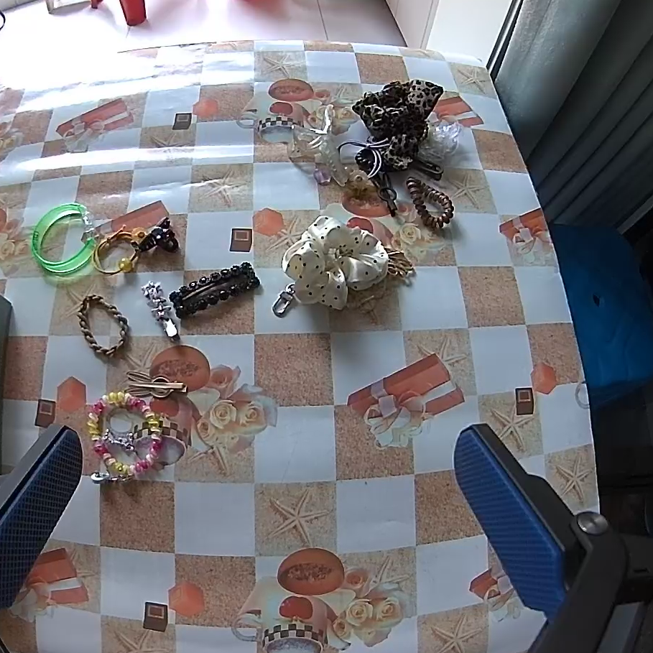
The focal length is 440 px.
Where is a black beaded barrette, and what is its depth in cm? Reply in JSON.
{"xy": [207, 291], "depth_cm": 39.5}
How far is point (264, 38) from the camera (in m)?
1.38
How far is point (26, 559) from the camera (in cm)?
7.9
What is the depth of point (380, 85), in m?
0.49
